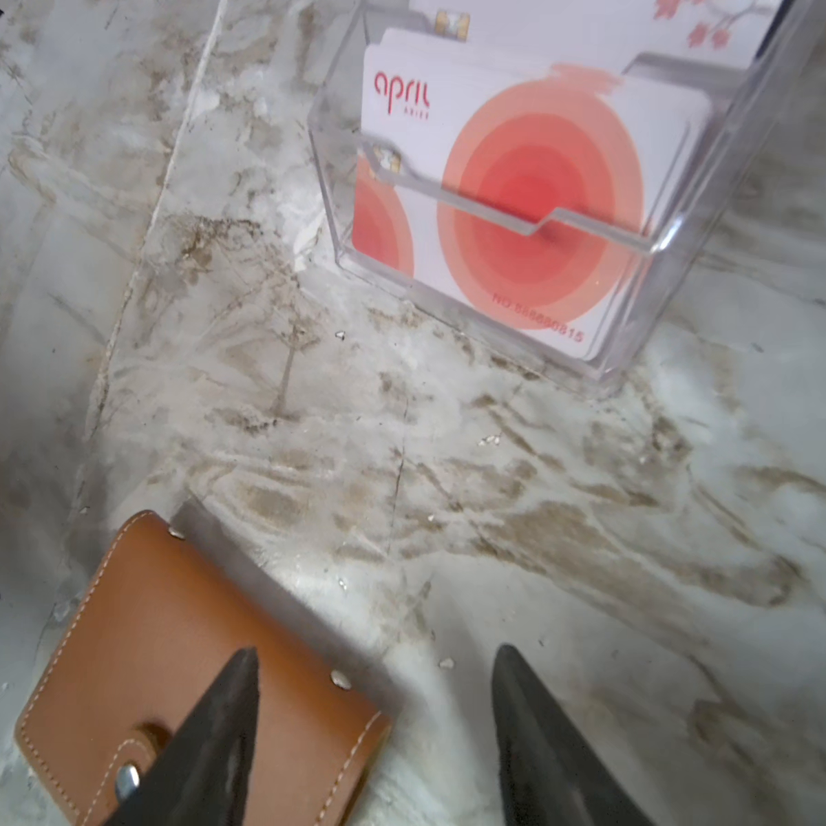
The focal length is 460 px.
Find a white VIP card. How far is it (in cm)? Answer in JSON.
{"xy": [588, 32], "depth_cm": 10.8}
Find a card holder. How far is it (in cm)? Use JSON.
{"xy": [162, 623], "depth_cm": 14.1}
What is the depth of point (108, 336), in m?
0.21
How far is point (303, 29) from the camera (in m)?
0.22
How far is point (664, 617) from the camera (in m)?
0.11
